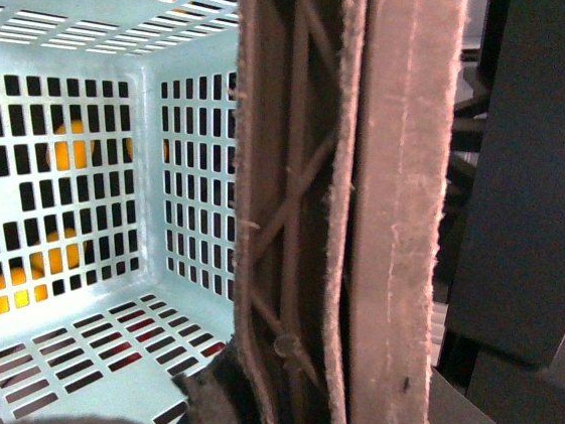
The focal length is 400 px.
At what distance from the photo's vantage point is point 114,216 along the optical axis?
1.132 feet

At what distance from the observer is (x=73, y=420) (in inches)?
2.15

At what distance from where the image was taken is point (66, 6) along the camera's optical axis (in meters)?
0.199

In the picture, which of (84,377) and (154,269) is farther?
(154,269)

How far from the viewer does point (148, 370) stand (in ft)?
0.917

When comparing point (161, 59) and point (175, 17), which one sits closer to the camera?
point (175, 17)

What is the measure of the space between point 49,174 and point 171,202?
3.96 inches

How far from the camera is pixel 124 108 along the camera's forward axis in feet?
1.081

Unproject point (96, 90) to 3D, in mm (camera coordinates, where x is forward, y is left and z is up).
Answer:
(307, 145, 95)

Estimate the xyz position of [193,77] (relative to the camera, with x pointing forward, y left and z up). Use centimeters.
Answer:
(31.4, 7.0, 10.6)

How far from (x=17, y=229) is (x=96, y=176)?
7.5 centimetres

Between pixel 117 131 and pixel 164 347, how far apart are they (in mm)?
178

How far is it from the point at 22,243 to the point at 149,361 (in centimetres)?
13.0

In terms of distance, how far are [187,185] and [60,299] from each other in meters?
0.140

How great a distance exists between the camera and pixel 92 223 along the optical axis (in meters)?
0.310

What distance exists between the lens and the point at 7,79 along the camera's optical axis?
264 mm

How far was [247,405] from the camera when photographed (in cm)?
7.9

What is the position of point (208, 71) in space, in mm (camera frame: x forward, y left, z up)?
(302, 56, 106)

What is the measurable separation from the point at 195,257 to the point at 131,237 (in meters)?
0.064

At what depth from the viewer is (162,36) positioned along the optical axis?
0.264 metres
